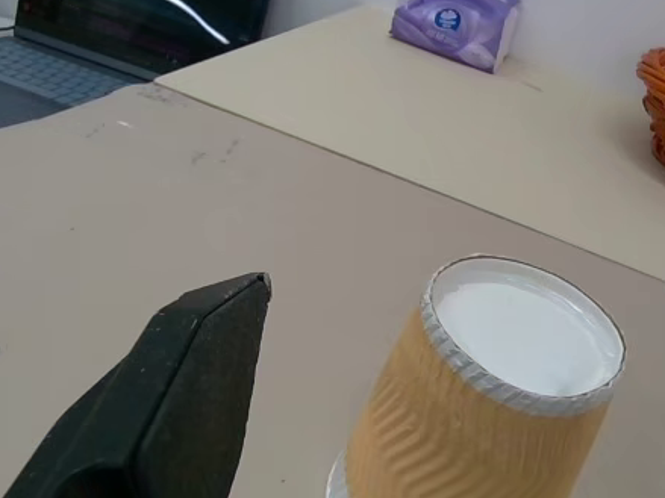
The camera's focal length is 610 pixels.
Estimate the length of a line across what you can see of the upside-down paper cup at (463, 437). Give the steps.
True size ≈ 6.1 cm
Endpoints: (370, 395), (571, 487)
Size in pixels = √((571 - 370)² + (487 - 395)²) = 221 px
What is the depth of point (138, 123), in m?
0.345
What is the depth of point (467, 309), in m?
0.152
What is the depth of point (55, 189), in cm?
27.1
